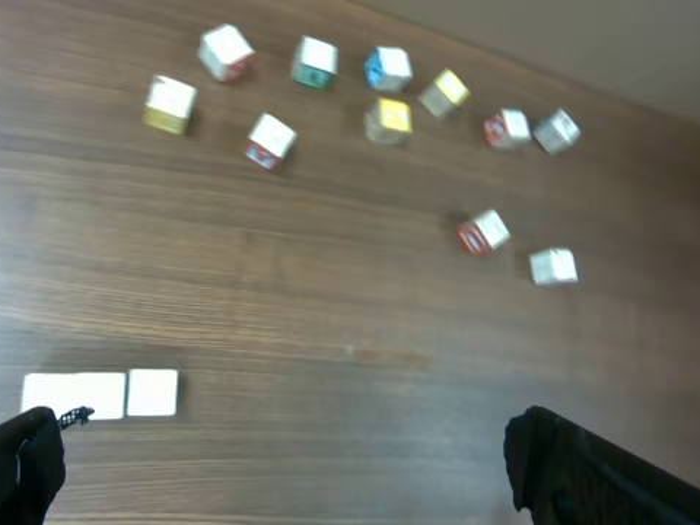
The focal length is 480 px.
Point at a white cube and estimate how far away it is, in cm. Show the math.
Location: (550, 261)
Opposite edges: (551, 248), (555, 283)
Apparent size = √((555 − 551)² + (283 − 248)²) = 35 px
Real size ≈ 3.6 cm
Distance = focal length × real size ÷ apparent size = 480 × 3.6 ÷ 35 = 49.4 cm
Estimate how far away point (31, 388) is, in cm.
29.6
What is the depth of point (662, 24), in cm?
52.7
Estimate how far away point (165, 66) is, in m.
0.414
